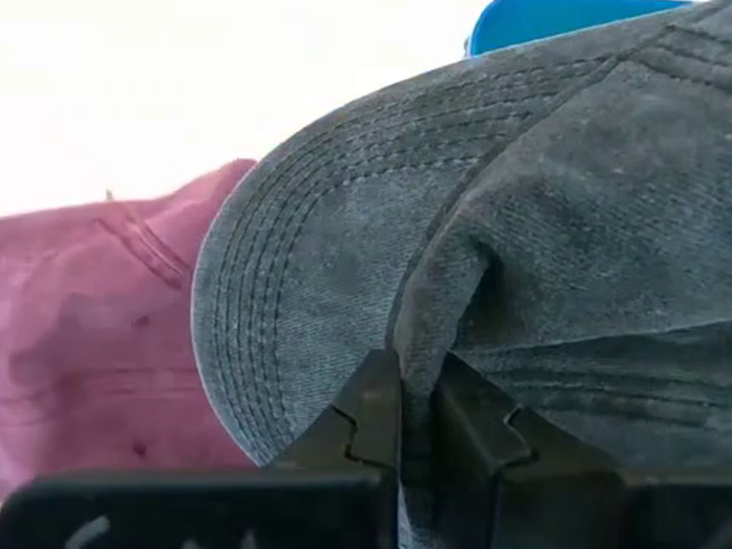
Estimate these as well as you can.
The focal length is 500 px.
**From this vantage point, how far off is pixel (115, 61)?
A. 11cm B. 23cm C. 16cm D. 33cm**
B

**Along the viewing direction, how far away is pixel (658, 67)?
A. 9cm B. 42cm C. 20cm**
A

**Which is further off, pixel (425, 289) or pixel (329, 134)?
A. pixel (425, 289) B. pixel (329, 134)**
B

